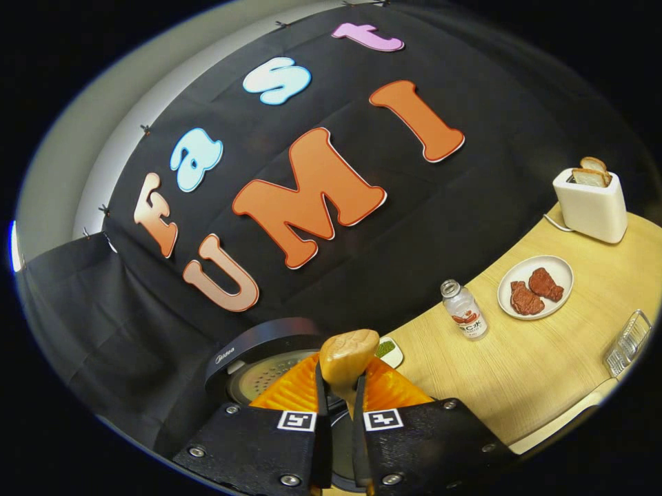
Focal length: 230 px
The direct distance between pixel (x=214, y=134) and the small capped bottle located at (x=463, y=310) works out to eighty-nine centimetres.
Relative to the camera, pixel (x=247, y=181) sits at a depth of sixty-one centimetres.
The small capped bottle located at (x=463, y=310) appears at a camera distance of thirty-seven centimetres.
The depth of pixel (x=475, y=281) is fifty-eight centimetres.
Between pixel (x=475, y=281) and pixel (x=312, y=175), the distance is sixty-one centimetres.
In camera coordinates, pixel (x=346, y=162) has a depth of fifty-six centimetres.
The depth at pixel (x=214, y=134) is fifty-seven centimetres.
